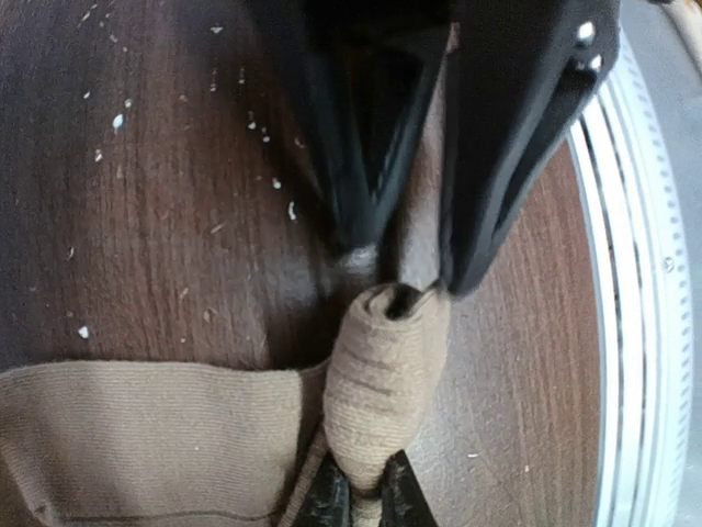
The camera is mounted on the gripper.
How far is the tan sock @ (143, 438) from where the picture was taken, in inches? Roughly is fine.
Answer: 3 inches
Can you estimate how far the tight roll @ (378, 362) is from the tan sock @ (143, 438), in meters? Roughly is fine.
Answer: 0.07 meters
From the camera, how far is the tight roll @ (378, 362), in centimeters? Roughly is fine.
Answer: 7 centimeters
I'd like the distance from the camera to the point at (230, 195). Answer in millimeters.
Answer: 98 millimeters
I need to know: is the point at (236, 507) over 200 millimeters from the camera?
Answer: No
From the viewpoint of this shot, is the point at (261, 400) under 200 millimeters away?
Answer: Yes
